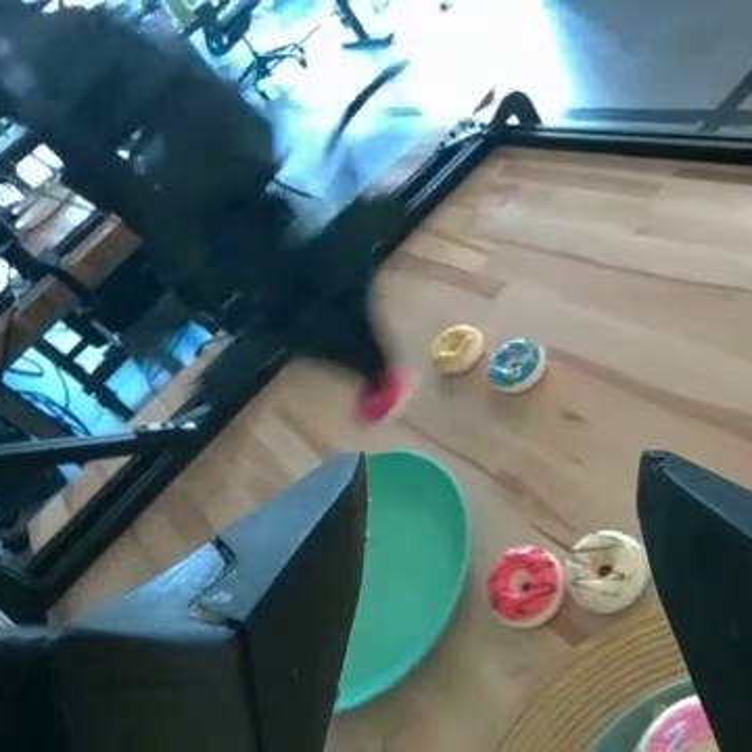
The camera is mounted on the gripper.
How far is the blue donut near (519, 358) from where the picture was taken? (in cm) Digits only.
55.0

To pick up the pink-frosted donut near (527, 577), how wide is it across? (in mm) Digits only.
47

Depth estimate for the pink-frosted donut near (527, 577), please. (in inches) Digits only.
16.4

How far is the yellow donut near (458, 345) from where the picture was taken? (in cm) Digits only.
60.7

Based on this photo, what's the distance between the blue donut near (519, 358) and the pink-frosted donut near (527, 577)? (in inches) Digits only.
7.5

